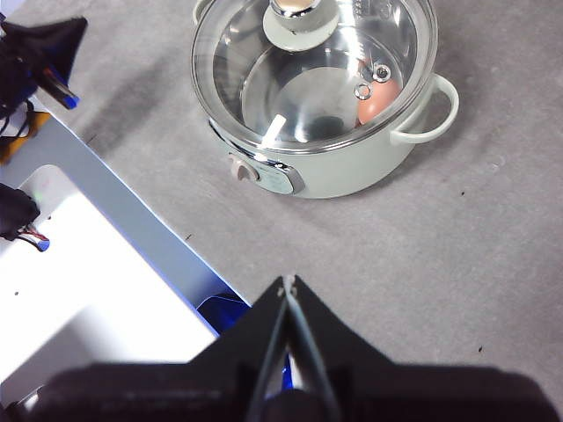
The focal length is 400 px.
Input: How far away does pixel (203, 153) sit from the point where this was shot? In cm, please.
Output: Roughly 53.4 centimetres
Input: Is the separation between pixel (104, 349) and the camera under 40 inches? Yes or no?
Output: Yes
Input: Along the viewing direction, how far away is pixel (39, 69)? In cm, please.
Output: Roughly 44.9 centimetres
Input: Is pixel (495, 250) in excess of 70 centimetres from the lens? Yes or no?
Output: No
